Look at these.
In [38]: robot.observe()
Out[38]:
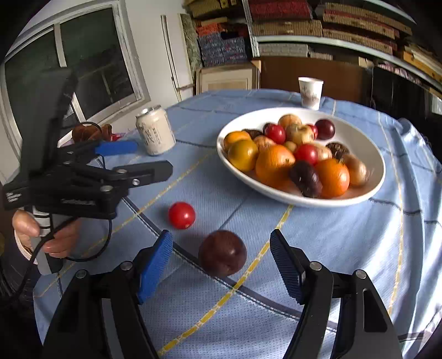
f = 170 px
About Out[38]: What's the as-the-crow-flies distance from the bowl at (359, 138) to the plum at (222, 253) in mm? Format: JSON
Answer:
{"value_mm": 284}
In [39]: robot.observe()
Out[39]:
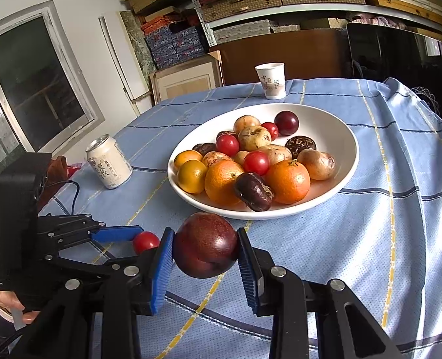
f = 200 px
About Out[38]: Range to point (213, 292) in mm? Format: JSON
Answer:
{"value_mm": 126}
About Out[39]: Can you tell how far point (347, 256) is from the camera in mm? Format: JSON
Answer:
{"value_mm": 142}
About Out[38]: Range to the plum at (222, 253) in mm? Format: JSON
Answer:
{"value_mm": 121}
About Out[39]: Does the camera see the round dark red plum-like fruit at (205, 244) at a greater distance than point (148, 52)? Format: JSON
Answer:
{"value": false}
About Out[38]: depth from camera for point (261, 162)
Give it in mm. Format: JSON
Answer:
{"value_mm": 170}
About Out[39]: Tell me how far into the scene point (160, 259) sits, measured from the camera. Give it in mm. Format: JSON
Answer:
{"value_mm": 84}
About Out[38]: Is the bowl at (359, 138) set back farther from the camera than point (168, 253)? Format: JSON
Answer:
{"value": true}
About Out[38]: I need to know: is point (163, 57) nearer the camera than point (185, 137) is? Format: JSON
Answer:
{"value": false}
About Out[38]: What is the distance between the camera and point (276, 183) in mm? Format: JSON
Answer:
{"value_mm": 166}
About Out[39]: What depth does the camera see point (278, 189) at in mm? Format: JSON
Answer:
{"value_mm": 181}
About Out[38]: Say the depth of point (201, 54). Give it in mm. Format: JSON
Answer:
{"value_mm": 1317}
